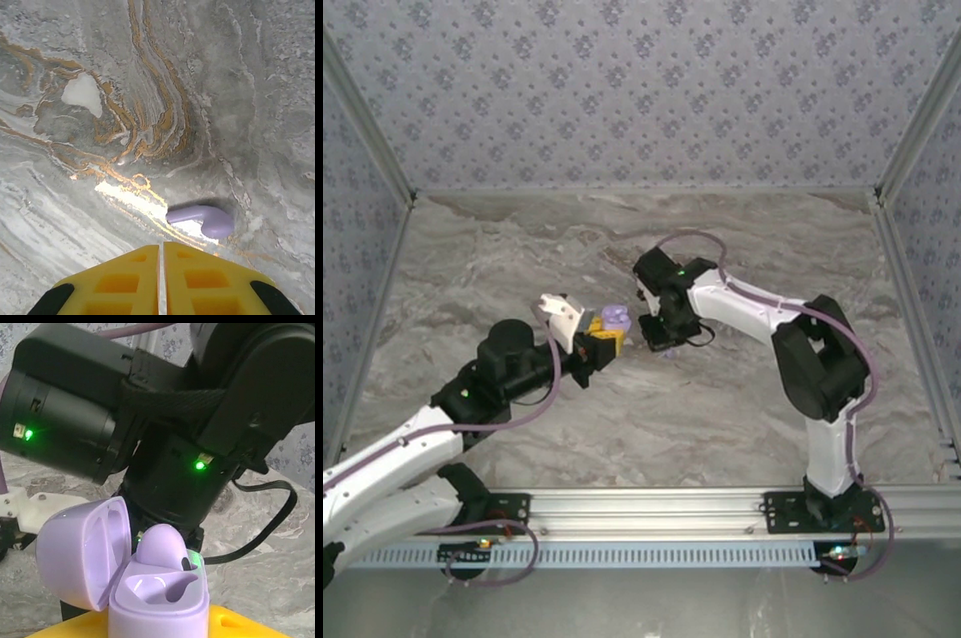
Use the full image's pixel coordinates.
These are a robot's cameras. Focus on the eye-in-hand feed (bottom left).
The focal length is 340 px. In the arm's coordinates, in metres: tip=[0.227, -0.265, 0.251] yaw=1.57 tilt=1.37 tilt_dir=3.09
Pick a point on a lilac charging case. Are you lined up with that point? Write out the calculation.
Lilac charging case: at (158, 637)
Spot straight below the gripper: (158, 627)
Offset right in the picture ≈ -0.006 m
Offset up in the picture ≈ -0.019 m
Picture right, in the arm's axes = (cos(yaw), sin(yaw)) = (cos(1.57), sin(1.57)) = (0.001, 1.000)
Picture up, in the arm's axes = (-sin(yaw), cos(yaw)) = (-1.000, 0.001)
Move = offset right × picture right + offset up × picture up = -0.006 × (0.001, 1.000) + (-0.019) × (-1.000, 0.001) = (0.019, -0.006) m
Goal = tip + move = (0.227, -0.265) + (0.019, -0.006) = (0.246, -0.271) m
Distance to move = √(0.019² + (-0.006)²) = 0.01992 m
Lined up (within 0.02 m)? 0.01992 < 0.02, so yes
